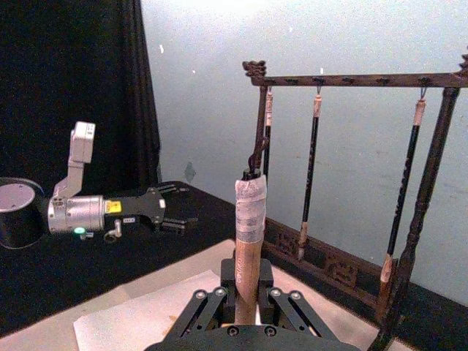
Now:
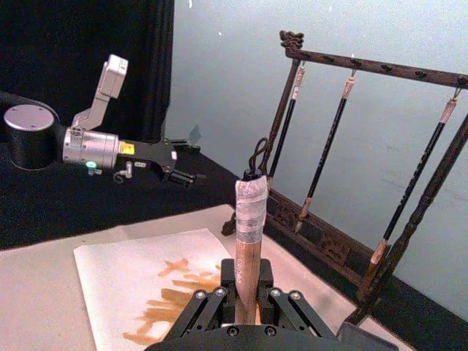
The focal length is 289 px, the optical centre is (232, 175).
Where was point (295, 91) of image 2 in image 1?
[268, 118]
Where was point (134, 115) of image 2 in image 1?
[128, 164]
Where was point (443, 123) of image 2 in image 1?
[418, 126]
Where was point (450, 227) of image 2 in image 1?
[461, 223]
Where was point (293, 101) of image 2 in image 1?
[268, 127]
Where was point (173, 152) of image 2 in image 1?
[161, 200]
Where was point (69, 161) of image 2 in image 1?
[56, 232]
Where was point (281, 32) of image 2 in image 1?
[244, 63]
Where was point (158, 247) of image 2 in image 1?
[161, 302]
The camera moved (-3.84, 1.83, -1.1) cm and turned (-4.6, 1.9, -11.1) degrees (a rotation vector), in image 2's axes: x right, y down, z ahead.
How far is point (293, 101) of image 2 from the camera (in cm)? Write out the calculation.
Same point in image 1: (268, 127)
Lens distortion: small
Corrected for the turn = (268, 127) rotated by (4.6, -1.9, 11.1) degrees = (270, 110)
Shift in x = 270 - 293 = -23 px
Pixels from centre = 270 - 232 = 38 px
Depth = (focal length · move right - pixels from centre · move ahead) / shift = (289 · (-3.84) - 38 · (-1.1)) / (-23) = (-1109.76 - (-41.8)) / (-23) = -1067.96 / (-23) = 46.4 cm
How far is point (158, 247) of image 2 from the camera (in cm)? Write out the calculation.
Same point in image 1: (161, 302)
Lens distortion: small
Corrected for the turn = (161, 302) rotated by (4.6, -1.9, 11.1) degrees = (132, 260)
Shift in x = 132 - 158 = -26 px
Pixels from centre = 132 - 232 = -100 px
Depth = (focal length · move right - pixels from centre · move ahead) / shift = (289 · (-3.84) - (-100) · (-1.1)) / (-26) = (-1109.76 - 110) / (-26) = -1219.76 / (-26) = 46.9 cm
